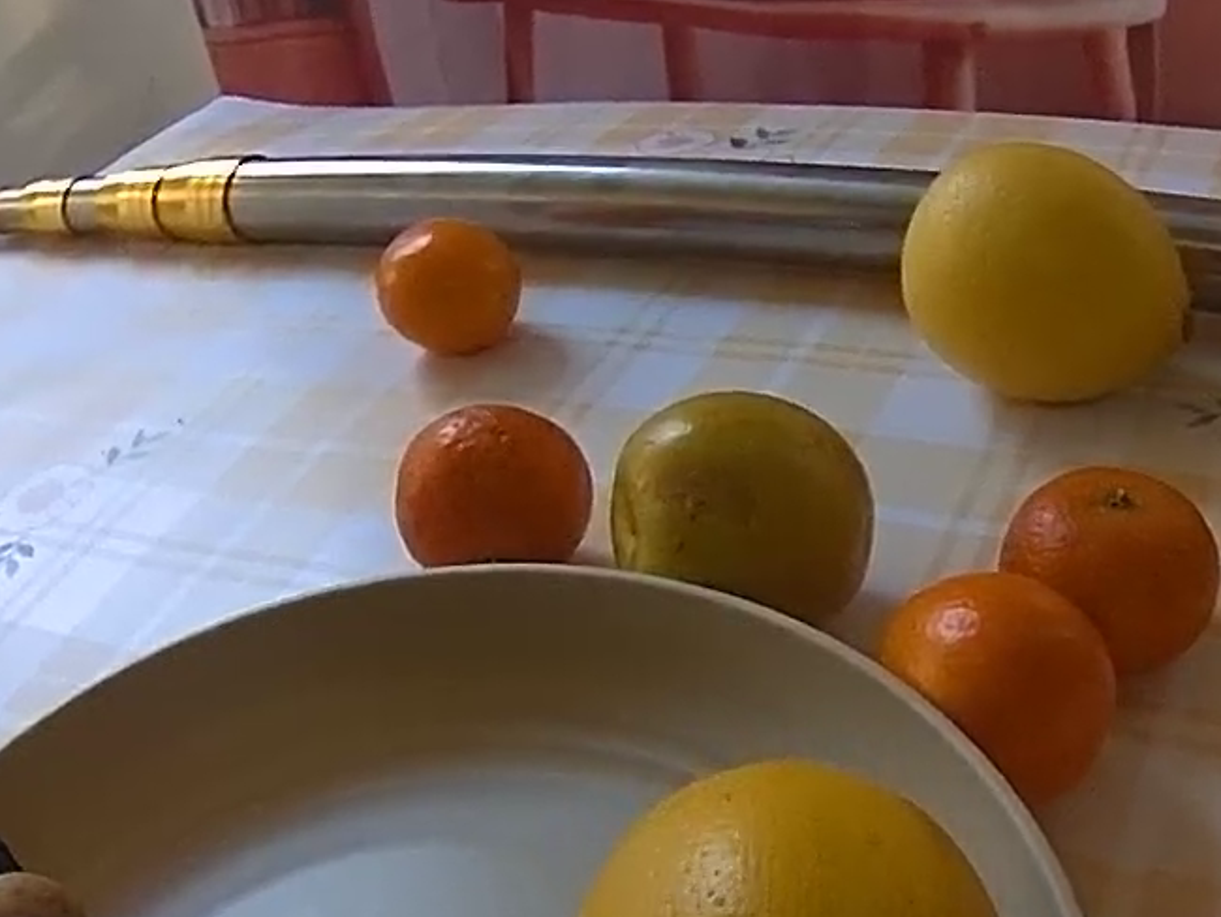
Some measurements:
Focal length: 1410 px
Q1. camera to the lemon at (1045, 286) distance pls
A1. 27.5cm

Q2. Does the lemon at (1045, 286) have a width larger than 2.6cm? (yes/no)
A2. Yes

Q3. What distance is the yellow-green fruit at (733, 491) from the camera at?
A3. 22.9cm

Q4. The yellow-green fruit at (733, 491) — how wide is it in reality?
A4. 4.5cm

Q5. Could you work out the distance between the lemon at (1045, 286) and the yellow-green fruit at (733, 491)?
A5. 9.0cm

